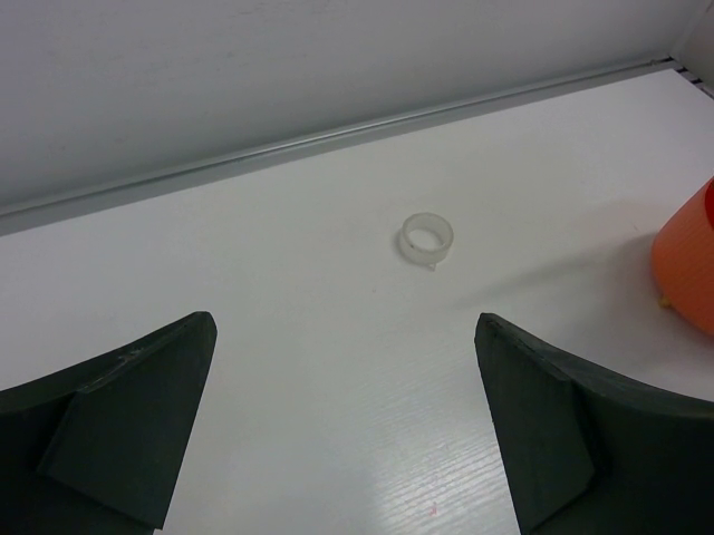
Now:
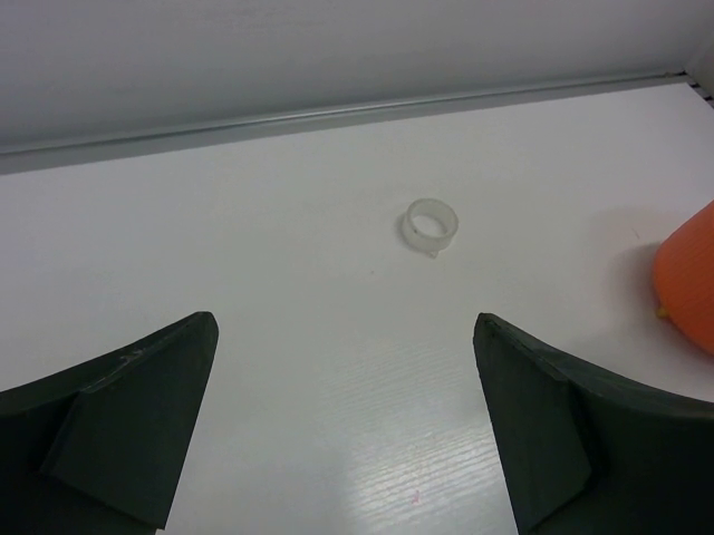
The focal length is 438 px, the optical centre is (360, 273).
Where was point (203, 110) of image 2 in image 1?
[199, 148]
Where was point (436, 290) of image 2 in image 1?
[438, 302]
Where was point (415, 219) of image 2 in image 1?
[411, 233]
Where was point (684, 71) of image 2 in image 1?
[670, 57]
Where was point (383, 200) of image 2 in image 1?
[378, 218]
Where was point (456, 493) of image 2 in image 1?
[473, 501]
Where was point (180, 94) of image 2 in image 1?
[175, 135]
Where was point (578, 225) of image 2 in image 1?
[574, 223]
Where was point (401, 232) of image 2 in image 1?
[398, 247]
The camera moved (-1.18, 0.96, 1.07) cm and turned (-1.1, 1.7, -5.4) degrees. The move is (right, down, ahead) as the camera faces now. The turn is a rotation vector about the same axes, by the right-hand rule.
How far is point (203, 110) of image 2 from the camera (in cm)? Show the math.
In image 1: (199, 148)
Lens distortion: small
With the camera's turn undone = (199, 148) rotated by (1.1, -1.7, 5.4) degrees = (196, 122)
Parallax in y = 122 - 110 = 12 px
Pixels from centre = 122 - 273 = -151 px
Depth = (focal length * move down - pixels from centre * move ahead) / parallax = (438 * 0.96 - (-151) * 1.07) / 12 = (420.48 - (-161.57)) / 12 = 582.05 / 12 = 48.5 cm
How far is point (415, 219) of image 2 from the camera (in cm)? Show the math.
In image 1: (411, 233)
Lens distortion: small
With the camera's turn undone = (411, 233) rotated by (1.1, -1.7, 5.4) degrees = (402, 229)
Parallax in x = 402 - 415 = -13 px
Pixels from centre = 402 - 360 = 42 px
Depth = (focal length * move right - pixels from centre * move ahead) / parallax = (438 * (-1.18) - 42 * 1.07) / (-13) = (-516.84 - 44.94) / (-13) = -561.78 / (-13) = 43.2 cm
